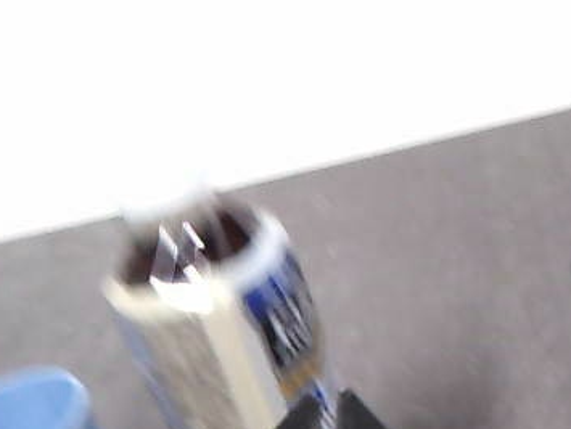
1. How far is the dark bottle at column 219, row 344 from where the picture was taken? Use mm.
About 209 mm.
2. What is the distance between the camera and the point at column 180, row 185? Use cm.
About 21.1 cm.
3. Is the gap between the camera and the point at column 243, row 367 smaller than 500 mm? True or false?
True.
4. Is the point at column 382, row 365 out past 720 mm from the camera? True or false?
False.
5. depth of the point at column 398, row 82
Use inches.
About 27.9 in.
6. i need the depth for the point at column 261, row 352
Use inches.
About 8.5 in.
